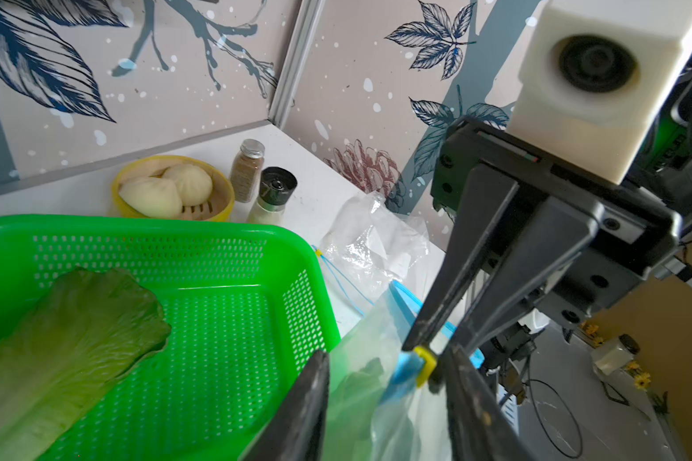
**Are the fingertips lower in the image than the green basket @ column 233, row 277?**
yes

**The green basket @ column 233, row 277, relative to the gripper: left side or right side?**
left

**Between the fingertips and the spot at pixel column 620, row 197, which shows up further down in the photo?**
the fingertips

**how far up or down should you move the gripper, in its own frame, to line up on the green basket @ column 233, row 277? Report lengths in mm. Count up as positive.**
-235

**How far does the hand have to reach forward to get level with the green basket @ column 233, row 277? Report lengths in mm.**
293

